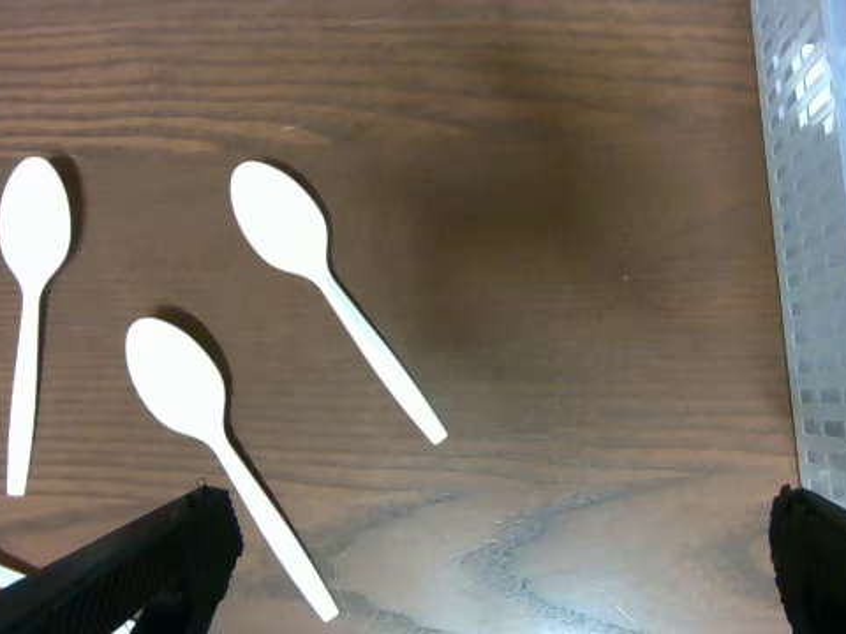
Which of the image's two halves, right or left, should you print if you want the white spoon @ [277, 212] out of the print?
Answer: Right
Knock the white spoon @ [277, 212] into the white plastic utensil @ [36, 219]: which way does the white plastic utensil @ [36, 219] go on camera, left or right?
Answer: Left
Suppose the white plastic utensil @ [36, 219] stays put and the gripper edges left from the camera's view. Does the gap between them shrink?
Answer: Yes
